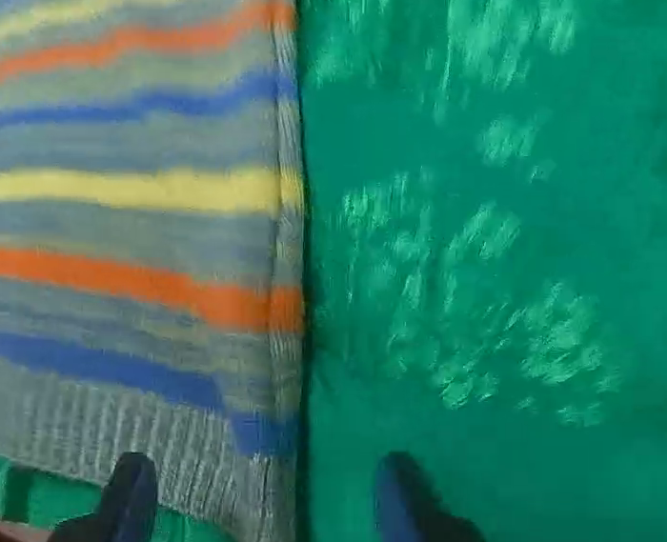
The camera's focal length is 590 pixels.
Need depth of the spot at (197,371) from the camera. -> roughly 12.8 cm
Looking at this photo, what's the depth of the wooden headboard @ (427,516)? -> I can't answer that: there isn't a wooden headboard in the photo.
